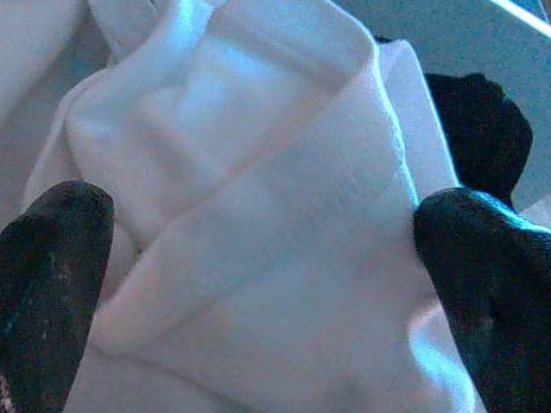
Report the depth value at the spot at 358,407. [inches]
Around 4.0 inches

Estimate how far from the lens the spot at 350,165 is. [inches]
Around 3.8 inches

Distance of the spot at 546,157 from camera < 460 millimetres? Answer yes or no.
Yes

